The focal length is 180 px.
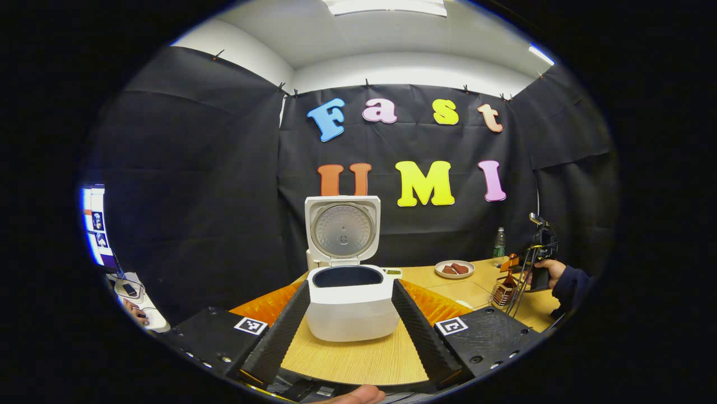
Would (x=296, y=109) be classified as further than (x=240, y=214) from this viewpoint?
Yes

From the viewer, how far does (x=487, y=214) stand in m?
0.876

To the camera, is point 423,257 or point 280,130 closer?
point 423,257

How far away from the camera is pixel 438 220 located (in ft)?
3.080

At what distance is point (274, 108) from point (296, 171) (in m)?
0.552

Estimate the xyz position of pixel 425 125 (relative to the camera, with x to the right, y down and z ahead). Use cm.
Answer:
(43.8, -57.5, 97.8)

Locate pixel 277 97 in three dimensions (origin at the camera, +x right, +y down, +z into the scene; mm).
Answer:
(-567, -864, 954)

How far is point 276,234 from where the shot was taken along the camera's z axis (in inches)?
38.84

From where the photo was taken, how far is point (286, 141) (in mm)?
1046

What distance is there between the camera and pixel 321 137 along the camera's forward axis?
1061mm

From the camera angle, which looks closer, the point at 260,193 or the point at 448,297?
the point at 448,297

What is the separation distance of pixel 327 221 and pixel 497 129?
4.340 ft

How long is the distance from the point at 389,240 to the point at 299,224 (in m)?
0.547

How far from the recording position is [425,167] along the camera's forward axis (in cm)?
98.5

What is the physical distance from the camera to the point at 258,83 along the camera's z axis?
0.768 metres

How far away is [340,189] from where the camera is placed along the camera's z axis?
41.14 inches

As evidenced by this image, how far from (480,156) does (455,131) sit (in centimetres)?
25.0
